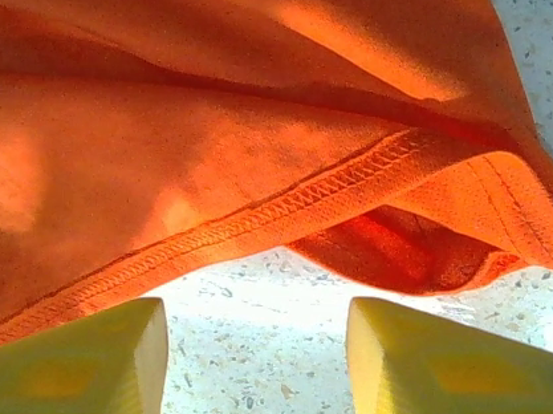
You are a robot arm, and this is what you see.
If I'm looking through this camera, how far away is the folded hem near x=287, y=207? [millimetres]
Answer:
Close to 169 mm.
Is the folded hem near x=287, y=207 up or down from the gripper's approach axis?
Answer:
It's down in the gripper's frame.
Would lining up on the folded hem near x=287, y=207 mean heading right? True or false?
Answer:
true
